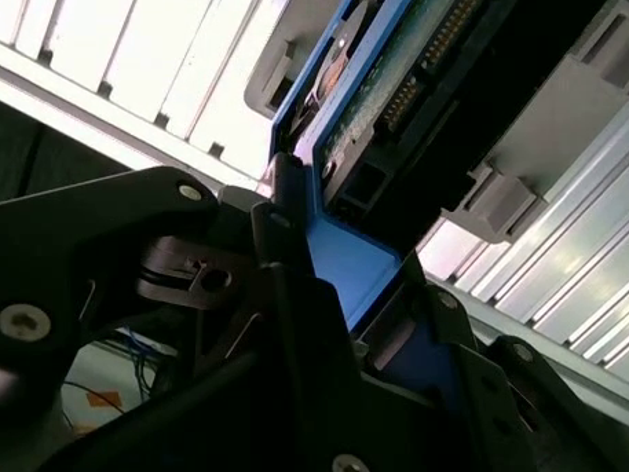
[request] what is distance of the spot at pixel (509, 315) to the camera
No need to be exact.
[reply] 0.43 meters
[request] Relative to the camera, is the spot at pixel (76, 86) nearer than the spot at pixel (580, 377)?
[reply] yes
[request] Can you tell if the spot at pixel (351, 374) is closer to the camera than the spot at pixel (551, 452)?
[reply] yes
